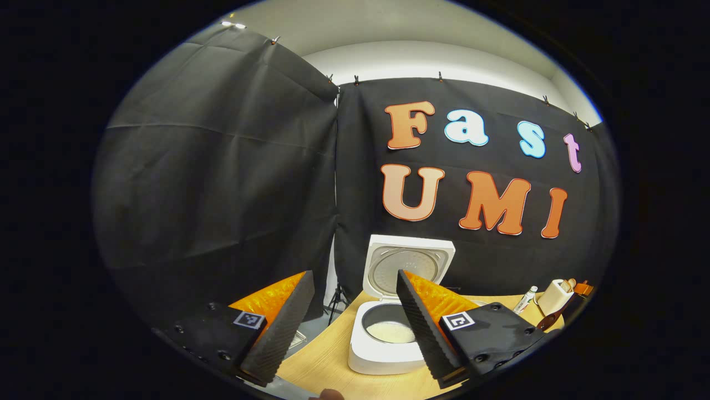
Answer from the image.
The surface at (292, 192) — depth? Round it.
about 0.74m
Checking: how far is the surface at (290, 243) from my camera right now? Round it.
about 0.75m
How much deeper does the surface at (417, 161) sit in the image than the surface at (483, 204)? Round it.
about 0.15m
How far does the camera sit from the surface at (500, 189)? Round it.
about 0.62m
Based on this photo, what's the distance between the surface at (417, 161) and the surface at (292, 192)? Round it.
about 0.61m
